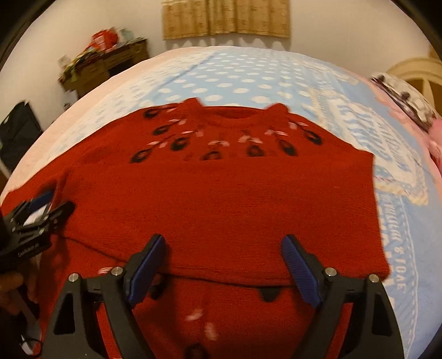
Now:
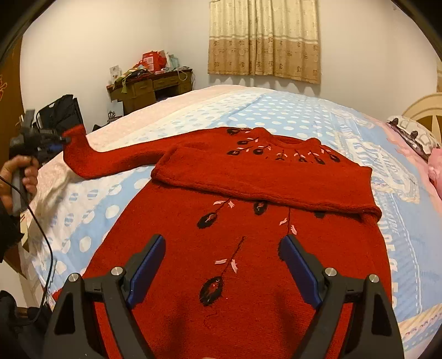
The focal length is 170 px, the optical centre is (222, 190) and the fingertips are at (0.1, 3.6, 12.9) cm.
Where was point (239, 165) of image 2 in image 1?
[136, 187]
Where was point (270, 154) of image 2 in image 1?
[199, 145]
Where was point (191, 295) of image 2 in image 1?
out of view
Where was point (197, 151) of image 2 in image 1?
[90, 168]
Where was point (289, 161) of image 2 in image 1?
[229, 156]
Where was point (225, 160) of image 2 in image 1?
[118, 179]
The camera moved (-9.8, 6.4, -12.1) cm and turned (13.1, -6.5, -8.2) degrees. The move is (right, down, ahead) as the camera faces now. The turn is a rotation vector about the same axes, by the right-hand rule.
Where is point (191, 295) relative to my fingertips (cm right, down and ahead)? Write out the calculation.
Same point in image 1: out of view, so can't triangulate
Depth ≈ 13.6 cm
Right of the camera ≈ -3.0 cm
Down from the camera ≈ 9.9 cm
From the fingertips = (right, down, depth) - fingertips = (-3.0, 9.9, 13.6) - (0.1, 3.6, 12.9) = (-3.1, 6.3, 0.7) cm
Between the fingers? no
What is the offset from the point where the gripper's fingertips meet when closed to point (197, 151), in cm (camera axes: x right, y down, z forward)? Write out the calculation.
Same point in image 1: (90, 168)
Lens distortion: too large to triangulate
Depth ≈ 30.4 cm
Right of the camera ≈ -4.8 cm
Down from the camera ≈ -7.3 cm
From the fingertips = (right, down, depth) - fingertips = (-4.8, -7.3, 30.4) - (0.1, 3.6, 12.9) = (-4.9, -10.9, 17.5) cm
Between the fingers? no
